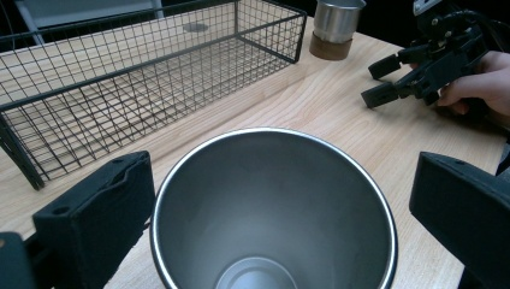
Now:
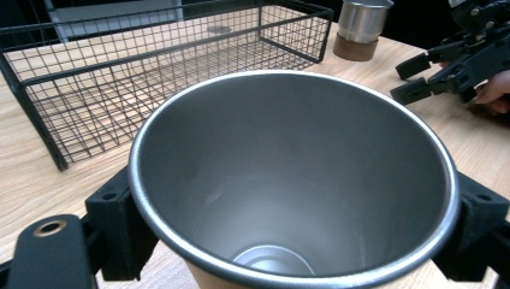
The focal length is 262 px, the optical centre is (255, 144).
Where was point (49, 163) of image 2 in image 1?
[25, 182]
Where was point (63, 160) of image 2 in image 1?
[38, 180]
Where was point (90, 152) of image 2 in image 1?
[67, 168]
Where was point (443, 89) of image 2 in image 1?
[408, 93]
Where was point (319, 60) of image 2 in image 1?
[295, 61]
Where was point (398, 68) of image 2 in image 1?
[371, 68]
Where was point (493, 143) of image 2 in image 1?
[453, 143]
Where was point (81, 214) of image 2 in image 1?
hidden
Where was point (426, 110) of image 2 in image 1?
[395, 111]
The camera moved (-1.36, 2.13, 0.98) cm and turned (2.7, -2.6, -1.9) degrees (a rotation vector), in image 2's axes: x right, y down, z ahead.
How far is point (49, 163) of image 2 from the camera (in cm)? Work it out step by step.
Match in image 1: (25, 182)
Lens distortion: small
Without the rotation = (25, 182) rotated by (-2.7, 2.6, 1.9) degrees = (42, 186)
Disparity in y = 186 - 163 = 23 px
Pixels from centre = 186 - 144 = 42 px
Depth = (focal length * move down - pixels from centre * move ahead) / disparity = (262 * 2.13 - 42 * 0.98) / 23 = (558.06 - 41.16) / 23 = 516.9 / 23 = 22.5 cm
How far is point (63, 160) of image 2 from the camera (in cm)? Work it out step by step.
Match in image 1: (38, 180)
Lens distortion: small
Without the rotation = (38, 180) rotated by (-2.7, 2.6, 1.9) degrees = (55, 184)
Disparity in y = 184 - 160 = 24 px
Pixels from centre = 184 - 144 = 40 px
Depth = (focal length * move down - pixels from centre * move ahead) / disparity = (262 * 2.13 - 40 * 0.98) / 24 = (558.06 - 39.2) / 24 = 518.86 / 24 = 21.6 cm
